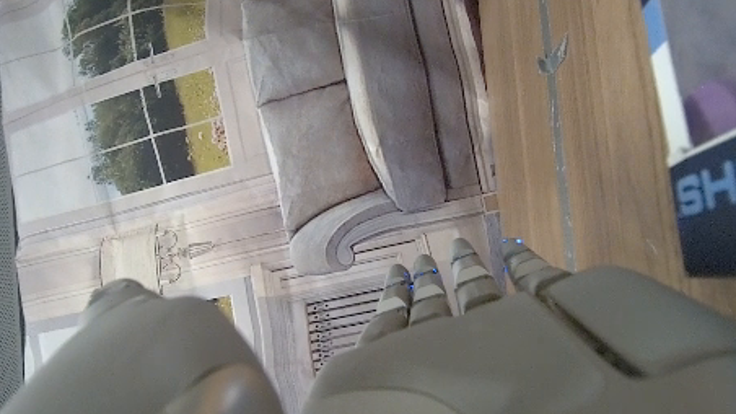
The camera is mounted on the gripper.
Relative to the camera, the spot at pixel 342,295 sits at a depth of 565 millimeters.
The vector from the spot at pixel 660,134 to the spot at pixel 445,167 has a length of 402 millimeters.
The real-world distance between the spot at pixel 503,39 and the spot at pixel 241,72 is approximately 401 millimeters.
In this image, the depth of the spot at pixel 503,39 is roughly 418 millimeters.
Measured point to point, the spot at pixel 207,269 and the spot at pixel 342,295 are 234 millimeters apart.
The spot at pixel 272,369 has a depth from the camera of 564 millimeters.
